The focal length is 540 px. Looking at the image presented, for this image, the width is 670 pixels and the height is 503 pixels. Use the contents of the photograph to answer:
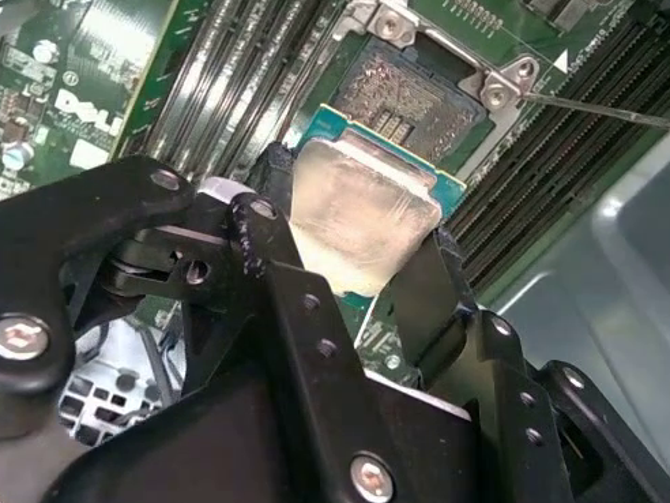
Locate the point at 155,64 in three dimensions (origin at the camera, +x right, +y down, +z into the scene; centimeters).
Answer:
(-5.4, -5.6, 16.1)

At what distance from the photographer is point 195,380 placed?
0.324ft

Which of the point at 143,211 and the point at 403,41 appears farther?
the point at 403,41

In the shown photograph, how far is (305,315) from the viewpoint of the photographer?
3.29 inches

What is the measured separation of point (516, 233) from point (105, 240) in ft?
0.609

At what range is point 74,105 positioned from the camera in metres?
0.198

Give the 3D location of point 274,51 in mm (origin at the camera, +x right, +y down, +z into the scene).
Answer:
(-21, -69, 186)

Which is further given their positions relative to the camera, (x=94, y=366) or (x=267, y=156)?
(x=94, y=366)

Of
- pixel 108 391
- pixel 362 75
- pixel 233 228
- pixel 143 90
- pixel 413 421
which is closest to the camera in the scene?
pixel 413 421

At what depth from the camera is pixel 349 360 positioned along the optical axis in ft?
0.262

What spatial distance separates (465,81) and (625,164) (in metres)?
0.077

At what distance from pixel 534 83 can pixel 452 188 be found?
78mm

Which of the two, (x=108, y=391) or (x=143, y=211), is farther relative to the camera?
(x=108, y=391)

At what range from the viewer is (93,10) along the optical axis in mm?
179

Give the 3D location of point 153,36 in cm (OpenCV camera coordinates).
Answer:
(-6.3, -7.5, 18.4)

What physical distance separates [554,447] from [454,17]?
0.476 feet

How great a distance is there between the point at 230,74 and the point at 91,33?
0.163 feet

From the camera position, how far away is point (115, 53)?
187 mm

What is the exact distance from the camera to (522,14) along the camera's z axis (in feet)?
0.595

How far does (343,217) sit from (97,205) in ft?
0.236

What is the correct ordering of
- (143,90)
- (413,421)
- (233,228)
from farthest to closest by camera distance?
(143,90) → (233,228) → (413,421)

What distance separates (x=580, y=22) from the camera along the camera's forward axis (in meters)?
0.183

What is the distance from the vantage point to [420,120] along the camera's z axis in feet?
0.656
